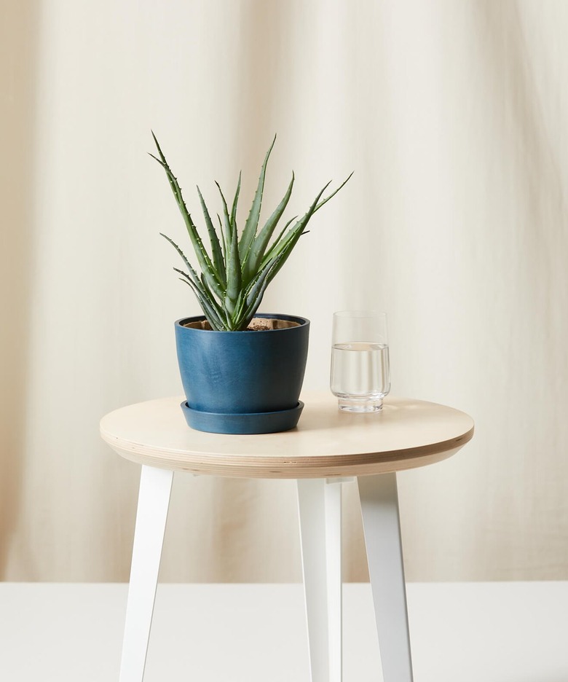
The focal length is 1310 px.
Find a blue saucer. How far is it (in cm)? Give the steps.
Location: (242, 421)
Opposite edges: (186, 420), (298, 420)
Apparent size = 298 - 186 = 112 px
True size ≈ 12.9 cm
Depth = focal length * true size / apparent size = 1310 * 12.9 / 112 = 150.9 cm
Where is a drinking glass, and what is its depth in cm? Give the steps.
Location: (360, 360)
Opposite edges: (359, 310), (360, 412)
Apparent size = sqrt((360 - 359)^2 + (412 - 310)^2) = 102 px
True size ≈ 12.5 cm
Depth = focal length * true size / apparent size = 1310 * 12.5 / 102 = 160.5 cm
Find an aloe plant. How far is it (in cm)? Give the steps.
Location: (237, 251)
Opposite edges: (211, 326), (275, 137)
Apparent size = sqrt((275 - 211)^2 + (326 - 137)^2) = 200 px
True size ≈ 23.3 cm
Depth = focal length * true size / apparent size = 1310 * 23.3 / 200 = 152.6 cm
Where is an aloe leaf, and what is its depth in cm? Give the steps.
Location: (188, 221)
Opposite edges: (153, 132), (220, 296)
Apparent size = sqrt((220 - 153)^2 + (296 - 132)^2) = 177 px
True size ≈ 20.4 cm
Depth = focal length * true size / apparent size = 1310 * 20.4 / 177 = 151.0 cm
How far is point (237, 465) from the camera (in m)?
1.401
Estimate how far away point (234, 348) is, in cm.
149.1
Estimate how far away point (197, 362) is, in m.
1.514
